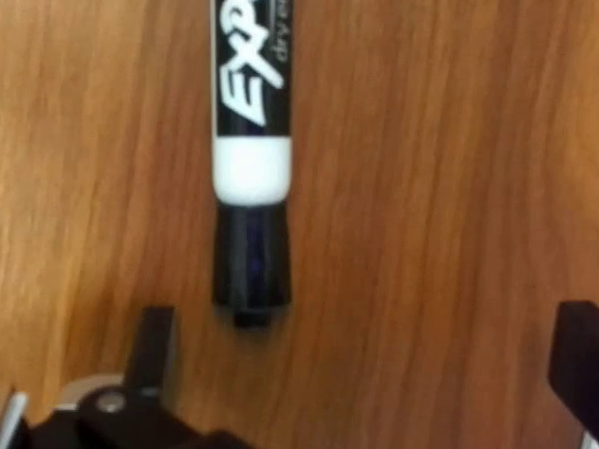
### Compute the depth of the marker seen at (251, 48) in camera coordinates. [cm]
14.1 cm from the camera.

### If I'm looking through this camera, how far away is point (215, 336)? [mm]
Approximately 157 mm.

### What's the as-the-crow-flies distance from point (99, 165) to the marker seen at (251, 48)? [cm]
They're about 4.0 cm apart.

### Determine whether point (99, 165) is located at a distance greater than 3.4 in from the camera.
yes

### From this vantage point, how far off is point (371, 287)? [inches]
Roughly 6.5 in from the viewpoint.

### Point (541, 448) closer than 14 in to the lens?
yes

